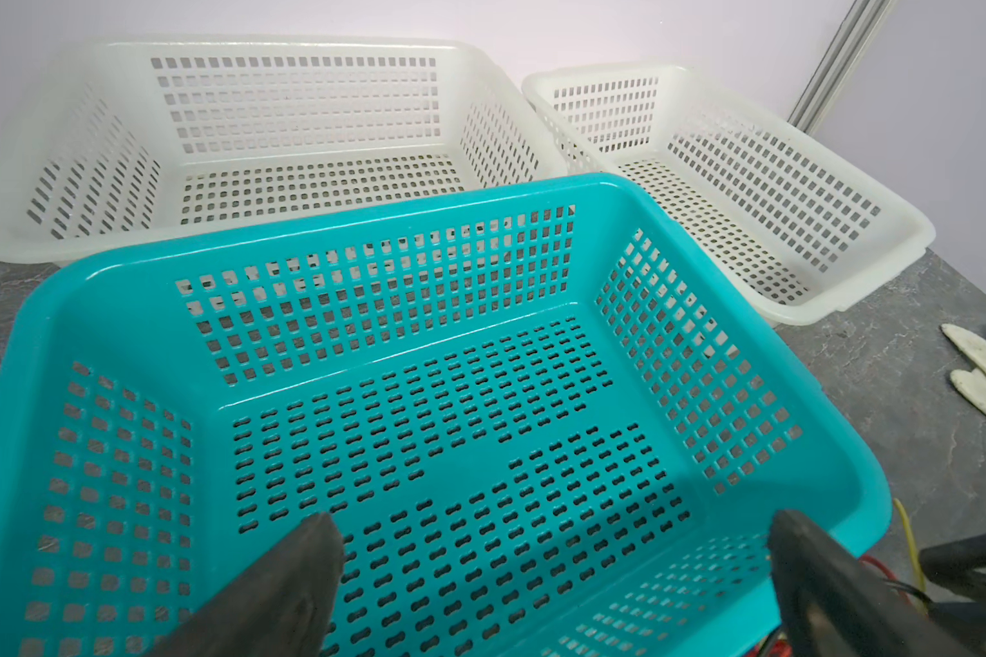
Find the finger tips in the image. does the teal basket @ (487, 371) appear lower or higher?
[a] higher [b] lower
a
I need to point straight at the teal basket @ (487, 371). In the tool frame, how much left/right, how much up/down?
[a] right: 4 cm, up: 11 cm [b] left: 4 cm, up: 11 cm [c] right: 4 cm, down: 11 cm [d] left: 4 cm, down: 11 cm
d
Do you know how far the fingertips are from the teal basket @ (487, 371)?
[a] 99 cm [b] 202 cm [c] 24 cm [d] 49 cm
c
